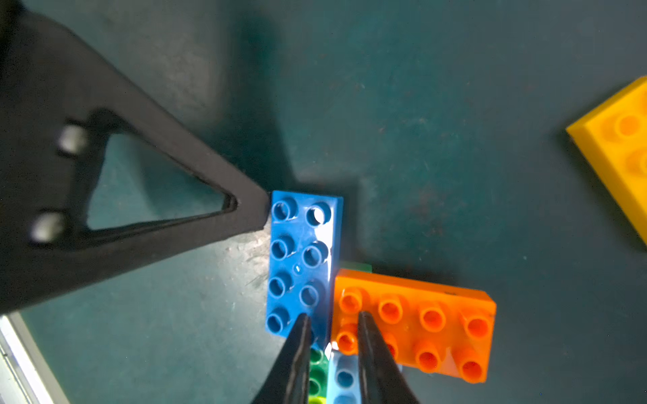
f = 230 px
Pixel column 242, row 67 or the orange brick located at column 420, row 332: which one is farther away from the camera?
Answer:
Comparing the orange brick located at column 420, row 332 and pixel column 242, row 67, the more distant object is pixel column 242, row 67.
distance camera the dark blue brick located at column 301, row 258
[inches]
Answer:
The camera sees the dark blue brick located at column 301, row 258 at a depth of 3.8 inches.
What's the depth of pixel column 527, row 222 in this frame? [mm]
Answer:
Pixel column 527, row 222 is at a depth of 108 millimeters.
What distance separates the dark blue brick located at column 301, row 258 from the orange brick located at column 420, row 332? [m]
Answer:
From the dark blue brick located at column 301, row 258 to the orange brick located at column 420, row 332 it is 0.055 meters.
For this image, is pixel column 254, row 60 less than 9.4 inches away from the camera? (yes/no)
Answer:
yes
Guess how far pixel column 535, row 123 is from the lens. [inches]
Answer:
Seen from the camera, pixel column 535, row 123 lies at a depth of 4.1 inches.
